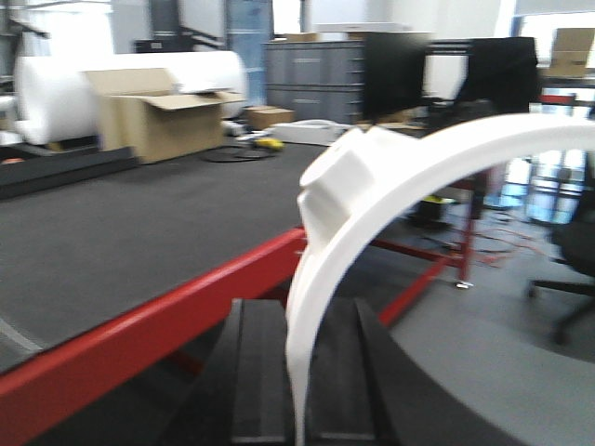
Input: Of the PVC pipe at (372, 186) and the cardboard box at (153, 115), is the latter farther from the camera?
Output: Yes
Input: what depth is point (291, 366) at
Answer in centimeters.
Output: 9.6 centimeters or so.
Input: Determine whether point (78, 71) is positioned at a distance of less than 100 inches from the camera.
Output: Yes
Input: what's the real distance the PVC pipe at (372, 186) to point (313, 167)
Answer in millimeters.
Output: It's about 20 millimeters.
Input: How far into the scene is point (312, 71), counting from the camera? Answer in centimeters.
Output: I'd estimate 229.0 centimeters.
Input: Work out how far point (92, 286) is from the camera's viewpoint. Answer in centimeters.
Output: Roughly 86.5 centimeters from the viewpoint.
